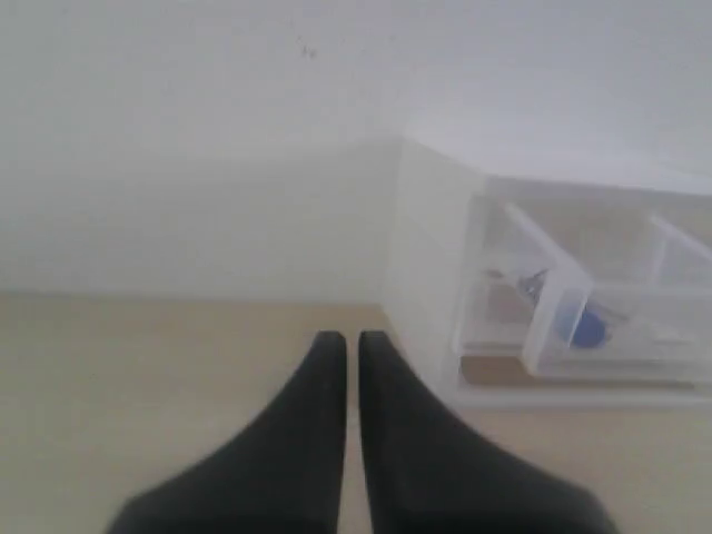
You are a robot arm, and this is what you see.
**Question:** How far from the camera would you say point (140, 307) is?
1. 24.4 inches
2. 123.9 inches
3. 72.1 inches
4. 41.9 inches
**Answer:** 1

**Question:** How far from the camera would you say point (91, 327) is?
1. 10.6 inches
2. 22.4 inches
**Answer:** 2

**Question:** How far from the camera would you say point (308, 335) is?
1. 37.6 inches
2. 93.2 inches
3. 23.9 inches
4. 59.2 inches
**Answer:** 3

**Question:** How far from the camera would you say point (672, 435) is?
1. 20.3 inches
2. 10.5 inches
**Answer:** 1

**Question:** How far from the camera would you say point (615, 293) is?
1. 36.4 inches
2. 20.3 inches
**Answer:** 2

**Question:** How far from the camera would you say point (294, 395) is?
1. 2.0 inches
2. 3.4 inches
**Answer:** 2

